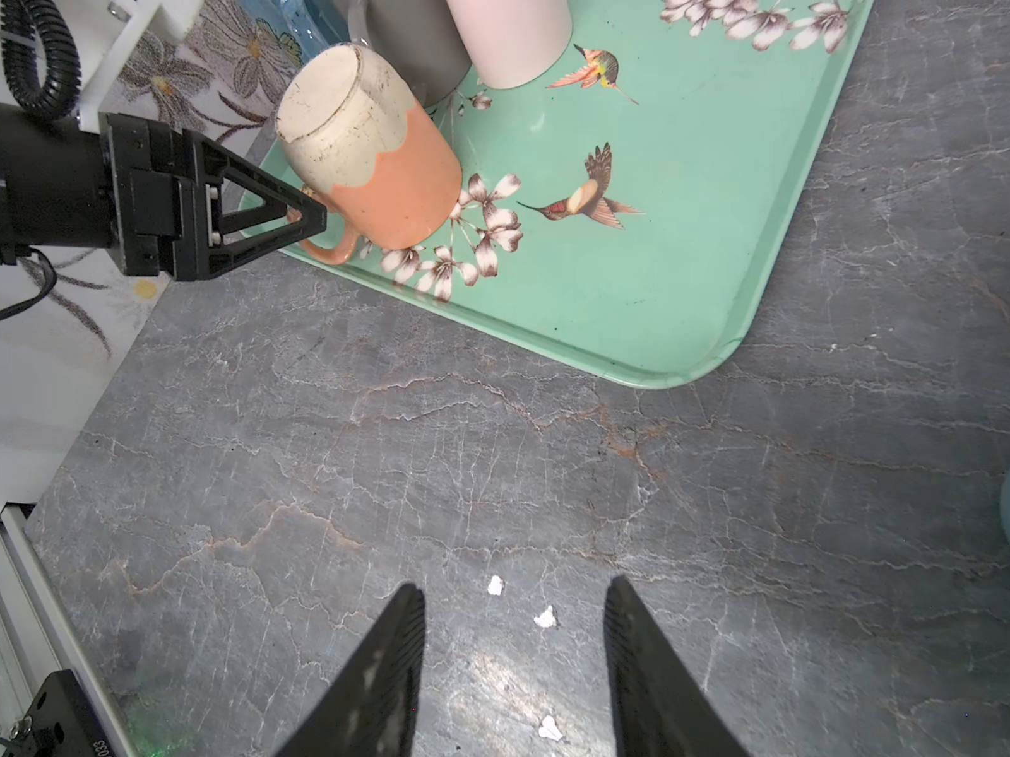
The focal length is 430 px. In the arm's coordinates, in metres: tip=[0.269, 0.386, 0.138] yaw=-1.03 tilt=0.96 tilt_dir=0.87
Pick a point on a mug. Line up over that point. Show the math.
Mug: pixel (364, 146)
Going straight down, the gripper lands at: (620, 585)
Gap right in the picture ≈ -0.106 m
Gap up in the picture ≈ 0.220 m
Picture right, in the arm's axes = (cos(yaw), sin(yaw)) = (cos(-1.03), sin(-1.03)) = (0.515, -0.857)
Picture up, in the arm's axes = (-sin(yaw), cos(yaw)) = (0.857, 0.515)
Move = gap right × picture right + gap up × picture up = -0.106 × (0.515, -0.857) + 0.220 × (0.857, 0.515) = (0.134, 0.204) m
New position = tip + move = (0.269, 0.386) + (0.134, 0.204) = (0.403, 0.590) m
Distance to move = √(0.134² + 0.204²) = 0.244 m
Lined up before the move (within 0.02 m)? 0.244 ≥ 0.02, so no
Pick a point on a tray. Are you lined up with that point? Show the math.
Tray: pixel (633, 303)
Going straight down, the gripper lands at: (620, 585)
Gap right in the picture ≈ 0.024 m
Gap up in the picture ≈ 0.131 m
Picture right, in the arm's axes = (cos(yaw), sin(yaw)) = (cos(-1.03), sin(-1.03)) = (0.515, -0.857)
Picture up, in the arm's axes = (-sin(yaw), cos(yaw)) = (0.857, 0.515)
Move = gap right × picture right + gap up × picture up = 0.024 × (0.515, -0.857) + 0.131 × (0.857, 0.515) = (0.125, 0.047) m
New position = tip + move = (0.269, 0.386) + (0.125, 0.047) = (0.394, 0.433) m
Distance to move = √(0.125² + 0.047²) = 0.134 m
Lined up (within 0.02 m)? 0.134 ≥ 0.02, so no
